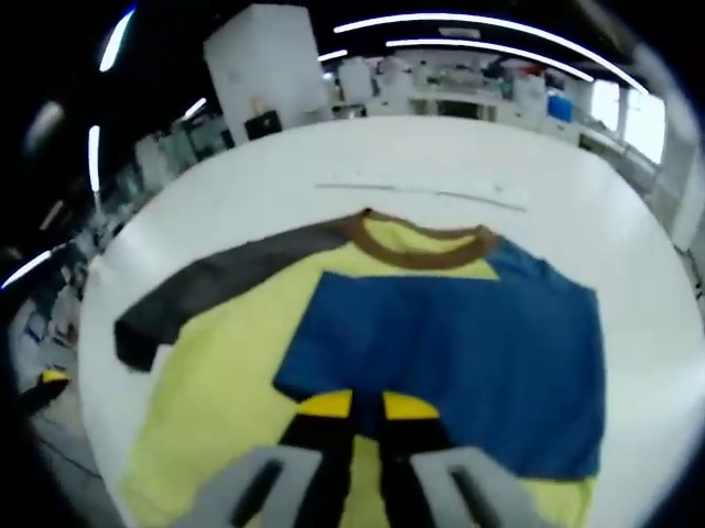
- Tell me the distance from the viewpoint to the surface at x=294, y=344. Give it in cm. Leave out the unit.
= 15.1
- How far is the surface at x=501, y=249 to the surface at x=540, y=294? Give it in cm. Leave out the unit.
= 5.3
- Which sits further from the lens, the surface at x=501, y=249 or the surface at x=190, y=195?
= surface at x=190, y=195
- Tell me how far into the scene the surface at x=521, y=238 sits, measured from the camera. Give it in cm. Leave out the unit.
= 18.6
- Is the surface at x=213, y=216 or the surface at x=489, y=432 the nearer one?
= surface at x=489, y=432
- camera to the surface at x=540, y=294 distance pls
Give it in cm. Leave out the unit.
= 13.8
